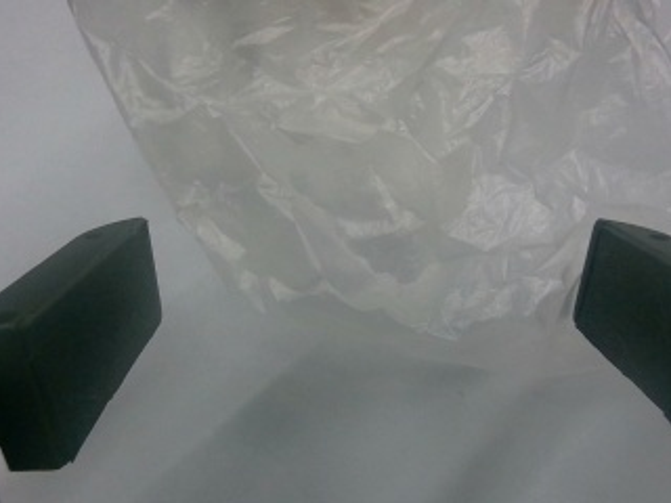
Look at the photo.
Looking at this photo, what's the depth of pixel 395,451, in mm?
110 millimetres or so.
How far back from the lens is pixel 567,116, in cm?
Approximately 17.6 centimetres.
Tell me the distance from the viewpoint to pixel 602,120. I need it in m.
I'd estimate 0.175 metres.
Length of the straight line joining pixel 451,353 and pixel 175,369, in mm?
They're about 76 millimetres apart.
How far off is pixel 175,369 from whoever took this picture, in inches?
Estimated at 4.9 inches.
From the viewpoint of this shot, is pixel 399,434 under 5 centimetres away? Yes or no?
No.
